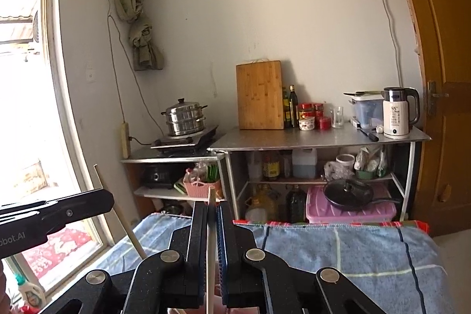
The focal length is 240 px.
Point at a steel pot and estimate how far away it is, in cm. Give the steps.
Position in the image: (185, 118)
Edge pixels: (166, 122), (202, 110)
Span in the image = sqrt((202 - 166)^2 + (122 - 110)^2) = 38 px
Actual span ≈ 23.9 cm
Depth = focal length * actual span / span in the image = 240 * 23.9 / 38 = 150.9 cm
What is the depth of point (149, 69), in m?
1.752
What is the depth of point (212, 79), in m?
1.648
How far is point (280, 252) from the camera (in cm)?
45.9
